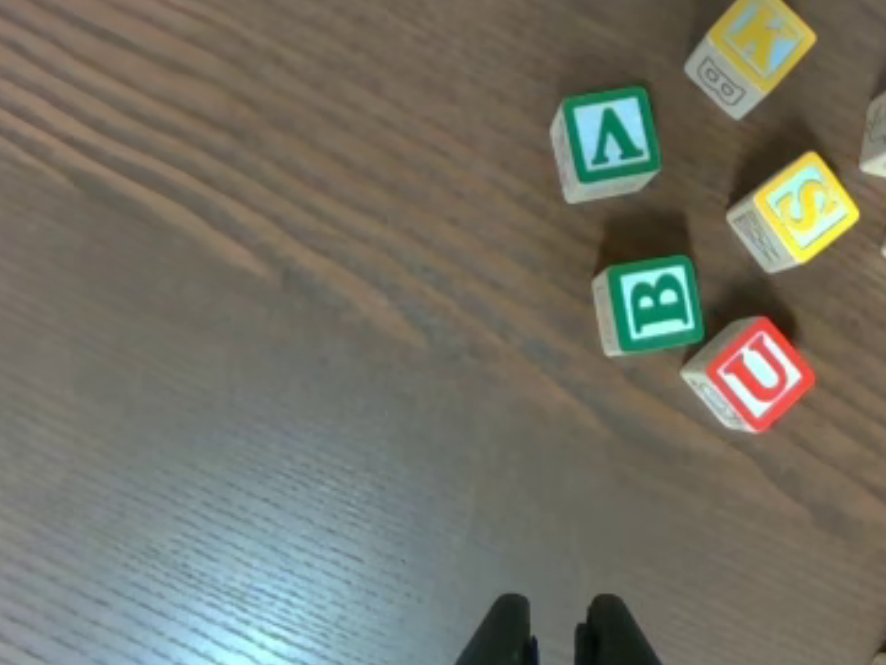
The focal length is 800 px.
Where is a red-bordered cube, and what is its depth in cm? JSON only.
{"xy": [749, 374], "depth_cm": 27.7}
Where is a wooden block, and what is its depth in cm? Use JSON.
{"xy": [759, 40], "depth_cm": 28.0}
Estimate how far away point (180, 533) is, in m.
0.28
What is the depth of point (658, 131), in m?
0.31
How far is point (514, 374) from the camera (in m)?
0.30
